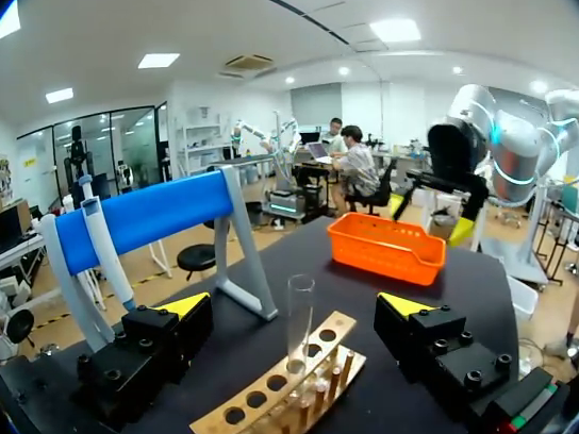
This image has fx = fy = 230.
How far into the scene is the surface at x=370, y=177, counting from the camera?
6.9 feet.
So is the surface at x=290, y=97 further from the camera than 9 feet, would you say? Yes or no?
Yes.
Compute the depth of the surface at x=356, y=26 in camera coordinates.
6.8 feet.
